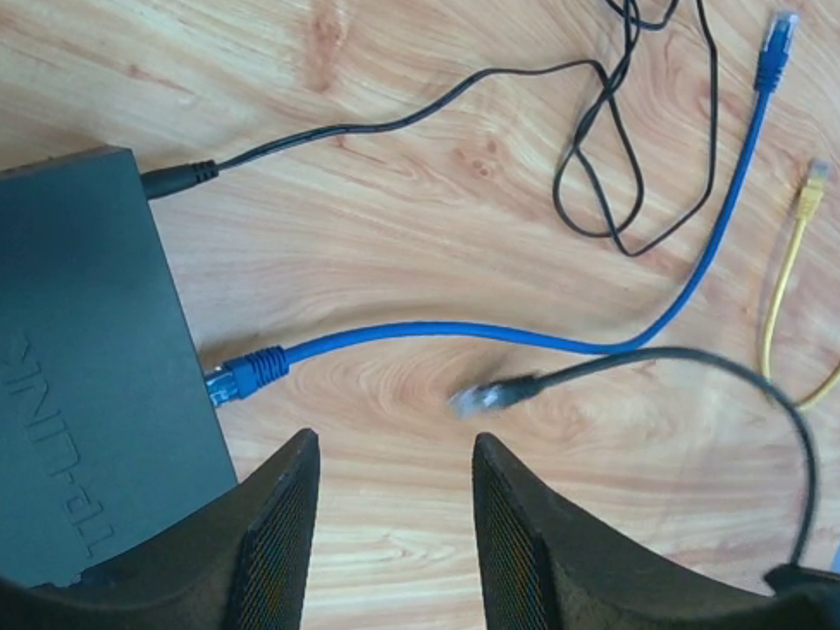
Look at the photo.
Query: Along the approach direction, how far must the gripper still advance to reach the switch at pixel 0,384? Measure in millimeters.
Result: 32 millimeters
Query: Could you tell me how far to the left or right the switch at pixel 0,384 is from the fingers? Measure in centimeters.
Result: 11.0 centimeters to the left
